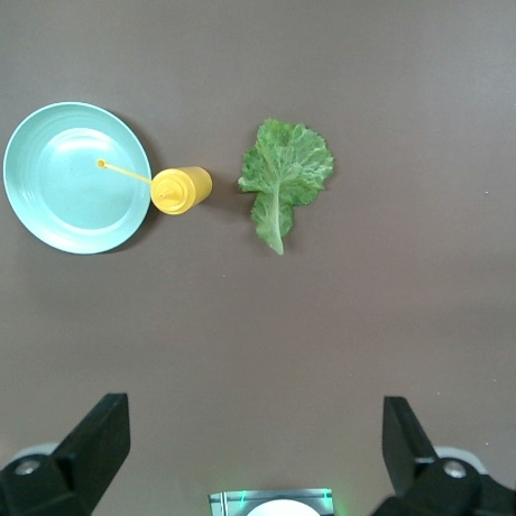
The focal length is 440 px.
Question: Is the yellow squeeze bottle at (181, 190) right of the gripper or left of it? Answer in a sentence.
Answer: With respect to the fingers, the yellow squeeze bottle at (181, 190) is located on the left.

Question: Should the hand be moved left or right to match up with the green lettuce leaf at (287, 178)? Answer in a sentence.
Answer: Relative to the gripper, the green lettuce leaf at (287, 178) is on the right.

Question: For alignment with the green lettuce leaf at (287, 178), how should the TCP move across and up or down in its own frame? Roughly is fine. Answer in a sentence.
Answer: To line the gripper up with the green lettuce leaf at (287, 178) in its own frame, it should move 1 centimeter to the right and 10 centimeters up.

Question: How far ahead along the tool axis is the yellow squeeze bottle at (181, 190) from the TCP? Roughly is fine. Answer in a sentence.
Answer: Looking down the gripper's axis, the fingertips are behind the yellow squeeze bottle at (181, 190) by 30 centimeters.

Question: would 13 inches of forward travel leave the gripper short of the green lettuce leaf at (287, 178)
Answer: Yes.

